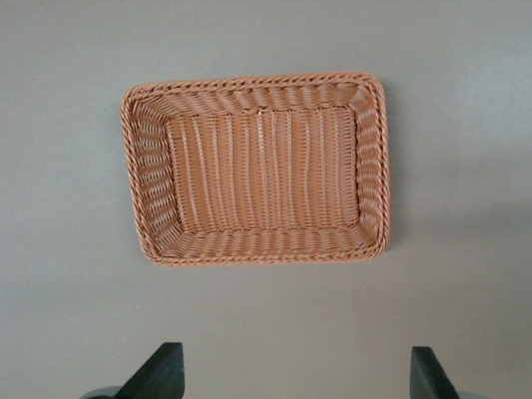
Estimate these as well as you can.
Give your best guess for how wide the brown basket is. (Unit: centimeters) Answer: 24.1 centimetres
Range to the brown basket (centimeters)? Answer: 56.5 centimetres
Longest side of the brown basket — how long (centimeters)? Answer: 34.4 centimetres
